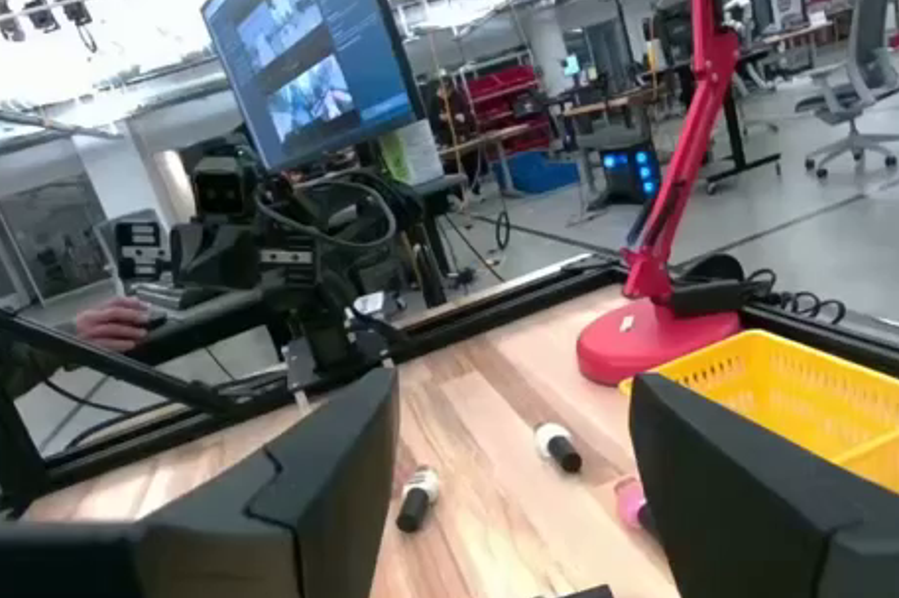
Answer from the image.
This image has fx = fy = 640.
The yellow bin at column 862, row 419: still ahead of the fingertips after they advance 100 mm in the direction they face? Yes
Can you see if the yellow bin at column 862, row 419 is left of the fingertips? No
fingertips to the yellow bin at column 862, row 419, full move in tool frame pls Right: 226 mm / down: 146 mm / forward: 226 mm
